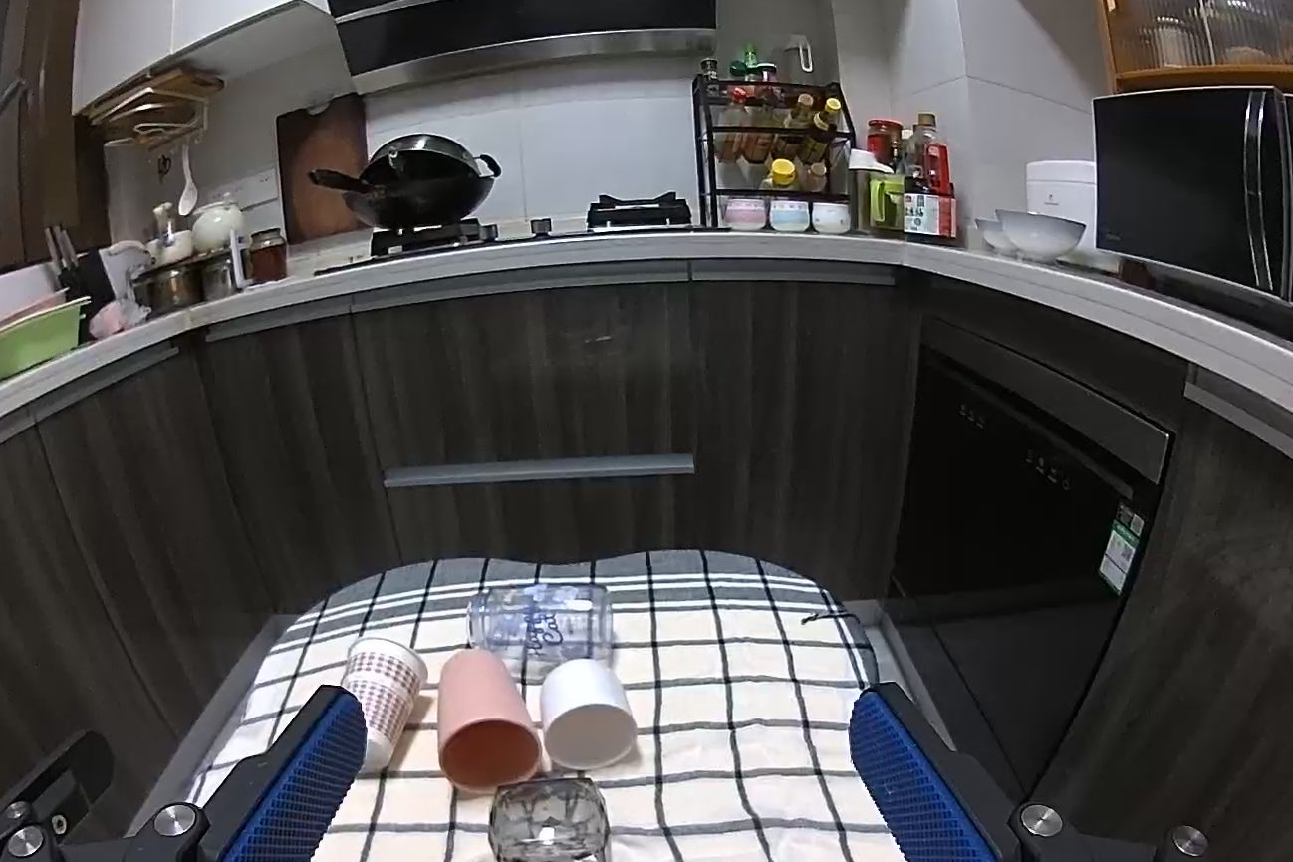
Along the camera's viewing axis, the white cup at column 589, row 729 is 16.4 inches out.
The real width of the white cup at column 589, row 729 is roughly 2.4 inches.
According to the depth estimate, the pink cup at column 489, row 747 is 16.9 inches from the camera.
